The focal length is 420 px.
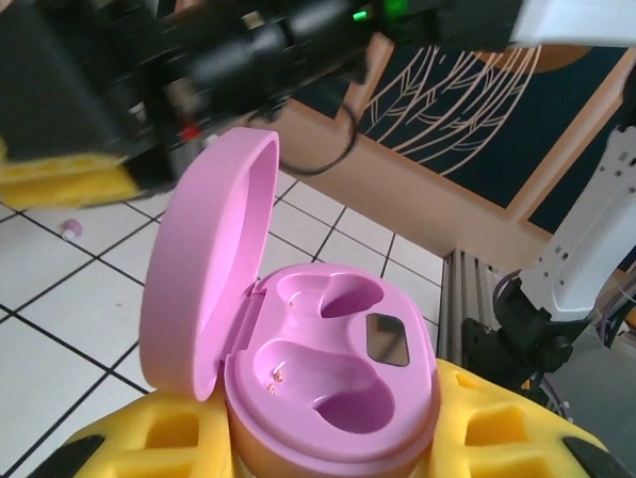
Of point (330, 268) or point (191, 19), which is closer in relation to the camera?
point (330, 268)

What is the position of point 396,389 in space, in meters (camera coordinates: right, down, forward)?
(0.013, 0.026, 0.072)

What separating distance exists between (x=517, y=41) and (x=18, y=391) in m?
0.41

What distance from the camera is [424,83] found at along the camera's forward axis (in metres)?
0.70

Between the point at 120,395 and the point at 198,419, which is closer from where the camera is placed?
the point at 198,419

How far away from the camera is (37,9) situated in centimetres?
14.7

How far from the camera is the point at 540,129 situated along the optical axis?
2.248 feet

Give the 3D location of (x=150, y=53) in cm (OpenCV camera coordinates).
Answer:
(-6.2, -6.8, 15.4)

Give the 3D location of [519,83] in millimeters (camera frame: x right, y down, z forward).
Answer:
(320, -246, 665)

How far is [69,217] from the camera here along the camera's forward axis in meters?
0.48

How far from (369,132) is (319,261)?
0.959ft

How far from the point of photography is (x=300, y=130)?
798mm

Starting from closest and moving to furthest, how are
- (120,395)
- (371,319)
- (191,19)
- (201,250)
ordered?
(201,250)
(371,319)
(191,19)
(120,395)

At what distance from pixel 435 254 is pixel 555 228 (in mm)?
218

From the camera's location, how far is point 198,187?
0.07 meters

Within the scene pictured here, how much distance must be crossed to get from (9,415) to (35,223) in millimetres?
223

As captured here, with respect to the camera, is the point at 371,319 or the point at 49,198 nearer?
the point at 371,319

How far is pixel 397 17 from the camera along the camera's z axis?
19.6cm

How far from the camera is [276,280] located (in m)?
0.10

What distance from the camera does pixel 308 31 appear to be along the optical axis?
19.8cm

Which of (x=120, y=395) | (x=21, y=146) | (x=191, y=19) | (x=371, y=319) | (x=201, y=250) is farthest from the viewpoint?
(x=120, y=395)

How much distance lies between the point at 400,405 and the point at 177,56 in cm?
14.9

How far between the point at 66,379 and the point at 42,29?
0.29 meters
